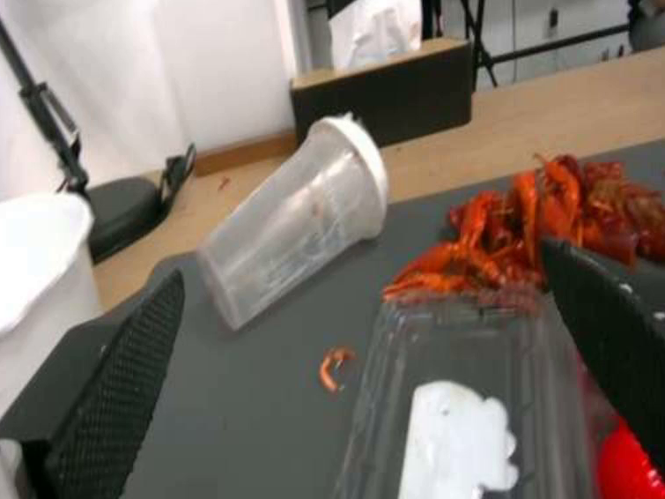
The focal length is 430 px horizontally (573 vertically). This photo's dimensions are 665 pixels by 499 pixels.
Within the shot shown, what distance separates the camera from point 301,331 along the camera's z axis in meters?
0.316

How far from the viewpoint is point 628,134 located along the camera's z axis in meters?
0.453

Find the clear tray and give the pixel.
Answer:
(465,410)

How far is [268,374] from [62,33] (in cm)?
53.6

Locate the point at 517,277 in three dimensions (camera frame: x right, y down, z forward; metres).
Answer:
(0.118, 0.013, 0.274)

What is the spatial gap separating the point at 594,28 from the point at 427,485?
113.52 inches

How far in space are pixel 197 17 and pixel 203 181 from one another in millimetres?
162

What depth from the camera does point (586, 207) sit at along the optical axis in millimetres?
307

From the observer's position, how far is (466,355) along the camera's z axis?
0.258 meters

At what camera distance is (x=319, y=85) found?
1.686 feet

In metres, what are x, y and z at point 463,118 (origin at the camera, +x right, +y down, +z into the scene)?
(0.167, -0.125, 0.544)

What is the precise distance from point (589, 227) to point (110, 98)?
24.41 inches

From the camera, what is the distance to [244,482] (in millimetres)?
234

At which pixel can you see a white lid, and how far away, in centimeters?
(370, 152), 33.4 centimeters

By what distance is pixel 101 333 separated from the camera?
0.291 ft

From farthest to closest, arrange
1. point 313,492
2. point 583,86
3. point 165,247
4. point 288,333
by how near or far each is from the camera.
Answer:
point 583,86, point 165,247, point 288,333, point 313,492

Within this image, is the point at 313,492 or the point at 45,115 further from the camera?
the point at 45,115

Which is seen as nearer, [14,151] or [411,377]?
[411,377]

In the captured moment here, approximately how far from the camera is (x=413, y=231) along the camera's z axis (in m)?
0.384
